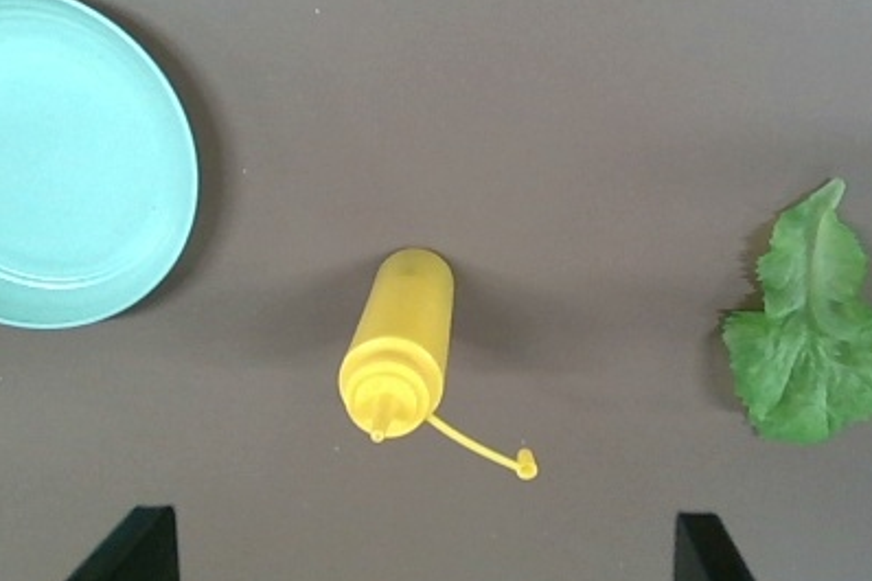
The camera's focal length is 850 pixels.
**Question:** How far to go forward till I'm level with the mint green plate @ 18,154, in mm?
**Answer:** Roughly 335 millimeters

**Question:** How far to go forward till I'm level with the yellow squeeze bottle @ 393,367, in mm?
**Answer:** Roughly 208 millimeters

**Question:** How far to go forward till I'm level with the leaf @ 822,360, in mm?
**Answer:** Roughly 354 millimeters

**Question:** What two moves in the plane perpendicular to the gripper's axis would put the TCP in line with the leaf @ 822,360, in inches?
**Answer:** 8.7 inches right, then 2.7 inches down

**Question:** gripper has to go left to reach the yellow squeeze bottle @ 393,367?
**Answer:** Yes

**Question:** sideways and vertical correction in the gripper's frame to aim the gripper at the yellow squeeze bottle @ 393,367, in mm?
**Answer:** 30 millimeters left, then 28 millimeters down

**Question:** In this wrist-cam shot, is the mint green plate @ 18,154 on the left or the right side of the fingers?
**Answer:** Left

